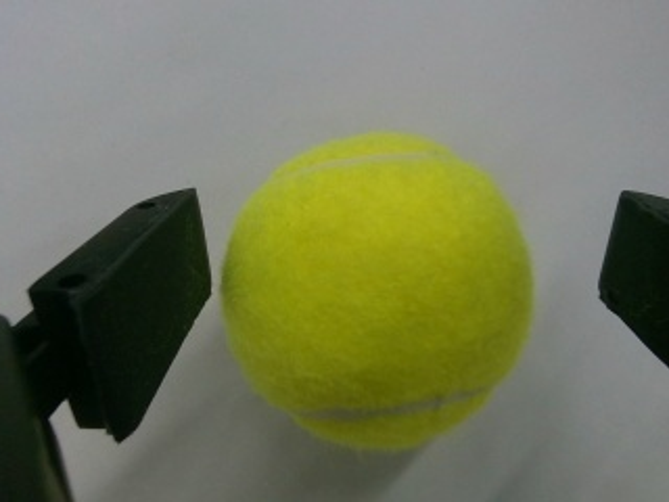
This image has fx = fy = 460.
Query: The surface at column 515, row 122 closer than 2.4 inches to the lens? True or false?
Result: false
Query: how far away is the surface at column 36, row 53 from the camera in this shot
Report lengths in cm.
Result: I'd estimate 14.7 centimeters.
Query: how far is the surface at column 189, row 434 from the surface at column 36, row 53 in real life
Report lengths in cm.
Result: Best guess: 12.3 centimeters.
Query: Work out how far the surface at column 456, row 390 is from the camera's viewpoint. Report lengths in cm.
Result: Looks like 7.3 centimeters.
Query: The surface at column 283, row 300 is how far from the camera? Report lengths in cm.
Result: The camera is 7.3 centimeters from the surface at column 283, row 300.
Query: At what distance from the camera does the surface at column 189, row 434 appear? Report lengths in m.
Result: Close to 0.119 meters.
